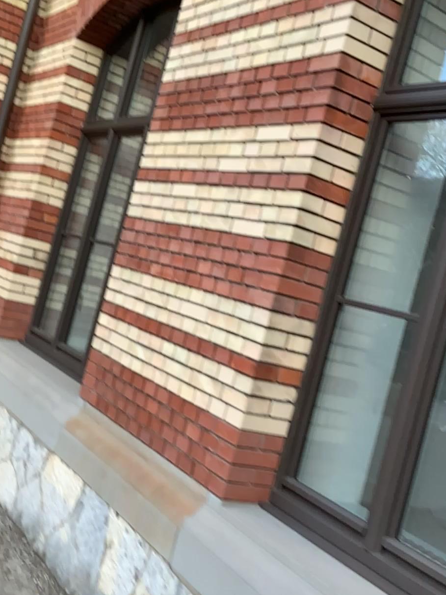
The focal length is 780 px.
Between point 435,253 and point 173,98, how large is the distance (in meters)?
1.96

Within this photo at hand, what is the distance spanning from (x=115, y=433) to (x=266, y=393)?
43.3 inches

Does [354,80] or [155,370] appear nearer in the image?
[354,80]

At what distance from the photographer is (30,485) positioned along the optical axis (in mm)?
4517

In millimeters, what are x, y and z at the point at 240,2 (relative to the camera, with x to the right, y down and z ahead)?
(87, -1456, 3823)

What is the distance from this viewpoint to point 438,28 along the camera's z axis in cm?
341

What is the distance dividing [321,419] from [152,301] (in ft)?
3.44

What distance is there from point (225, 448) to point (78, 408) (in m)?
1.50

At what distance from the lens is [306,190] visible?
3164mm

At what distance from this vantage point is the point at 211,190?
3.68 meters

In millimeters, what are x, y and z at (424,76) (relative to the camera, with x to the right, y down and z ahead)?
(875, -960, 3406)

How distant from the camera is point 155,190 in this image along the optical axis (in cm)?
411

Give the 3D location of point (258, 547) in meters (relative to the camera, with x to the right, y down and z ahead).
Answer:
(0.13, 0.89, 2.85)

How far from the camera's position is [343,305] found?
3339 millimetres

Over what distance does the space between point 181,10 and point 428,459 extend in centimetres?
312

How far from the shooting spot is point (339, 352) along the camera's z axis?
3.39 m

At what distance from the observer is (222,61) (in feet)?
12.6

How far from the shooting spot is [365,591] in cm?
257

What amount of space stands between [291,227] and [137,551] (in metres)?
1.54
